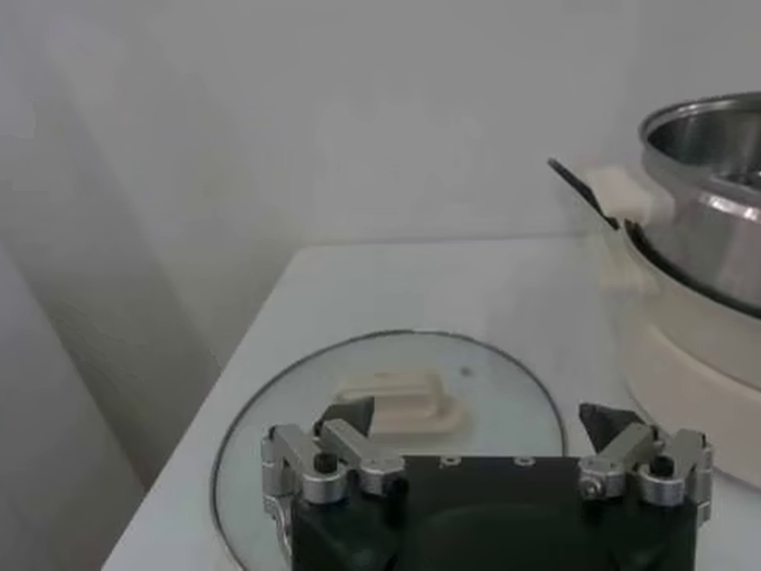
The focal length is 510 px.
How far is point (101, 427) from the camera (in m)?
0.705
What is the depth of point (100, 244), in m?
0.733
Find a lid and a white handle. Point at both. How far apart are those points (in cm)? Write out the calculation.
Lid: pixel (513, 427), depth ≈ 43.6 cm
White handle: pixel (632, 199), depth ≈ 35.3 cm
Offset in the image plane ≈ 19.4 cm
Depth offset = 43.6 − 35.3 = 8.3 cm
Distance = √(offset in the image plane² + depth offset²) = √(19.4² + 8.3²) = 21.1 cm
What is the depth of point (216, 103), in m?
0.631
